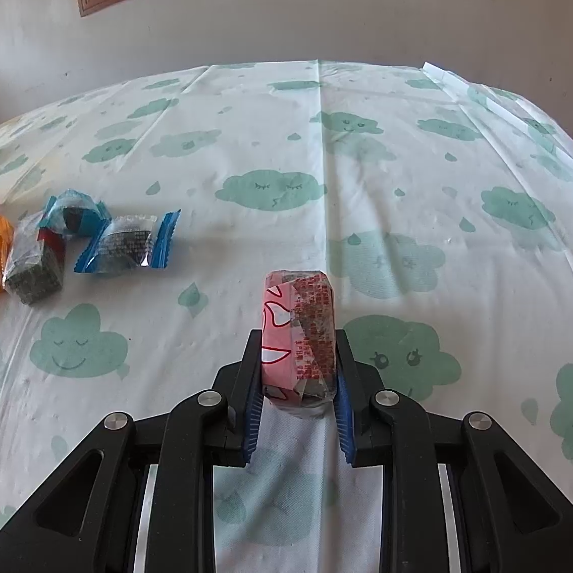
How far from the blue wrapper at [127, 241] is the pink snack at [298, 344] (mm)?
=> Around 112 millimeters.
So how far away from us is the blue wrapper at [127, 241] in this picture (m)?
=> Around 0.152 meters.
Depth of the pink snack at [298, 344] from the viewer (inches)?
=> Around 4.0 inches.
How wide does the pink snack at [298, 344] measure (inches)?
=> Around 1.0 inches.
